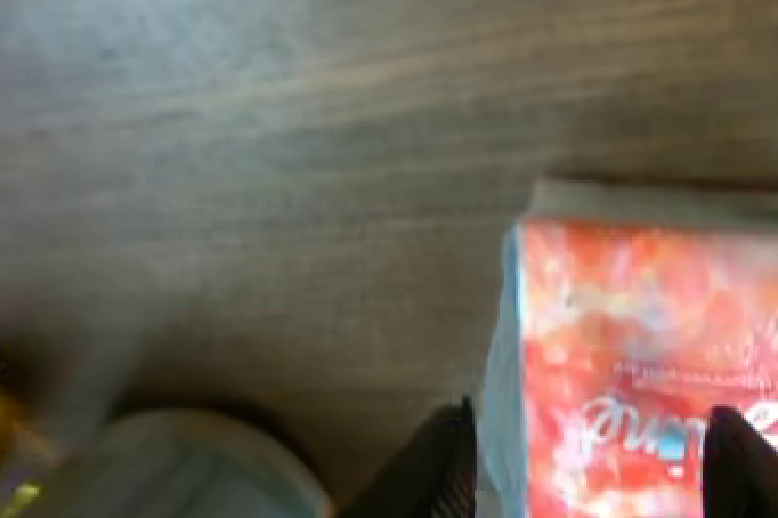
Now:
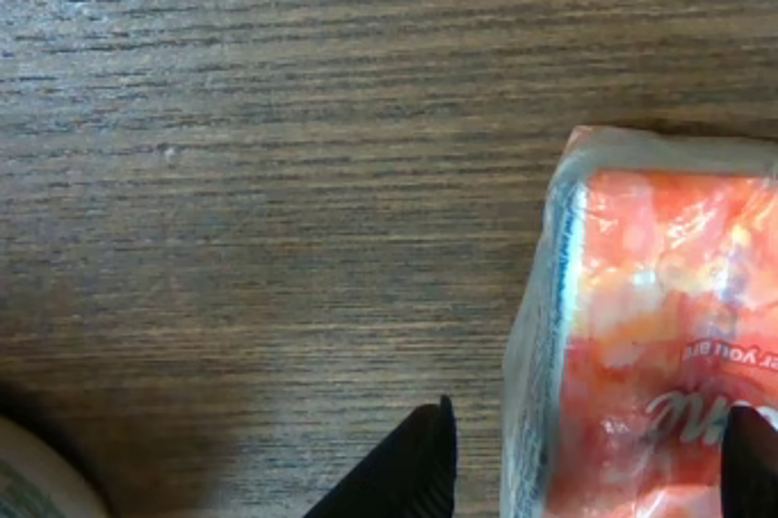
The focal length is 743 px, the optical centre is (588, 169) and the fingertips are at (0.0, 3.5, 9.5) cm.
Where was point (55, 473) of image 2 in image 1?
[297, 470]
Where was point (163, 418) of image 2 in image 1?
[363, 426]
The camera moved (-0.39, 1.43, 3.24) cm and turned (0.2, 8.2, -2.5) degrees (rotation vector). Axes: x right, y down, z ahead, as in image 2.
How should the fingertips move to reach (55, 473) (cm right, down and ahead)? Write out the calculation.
Same point in image 1: (297, 470)
Lens distortion: small
With the camera's turn undone = (297, 470) rotated by (-0.2, -8.2, 2.5) degrees = (151, 479)
Disparity in x = 151 - 55 = 96 px
Pixels from centre = 151 - 588 = -437 px
Depth = (focal length · move right - pixels from centre · move ahead) / disparity = (743 · (-0.39) - (-437) · 3.24) / 96 = (-289.77 - (-1415.88)) / 96 = 1126.11 / 96 = 11.7 cm
Right of the camera ≈ -8.5 cm
Down from the camera ≈ 4.9 cm
From the fingertips = (right, down, depth) - fingertips = (-8.5, 4.9, 11.7) - (0.0, 3.5, 9.5) = (-8.5, 1.4, 2.2) cm
Would the fingertips close on that exact spot? no
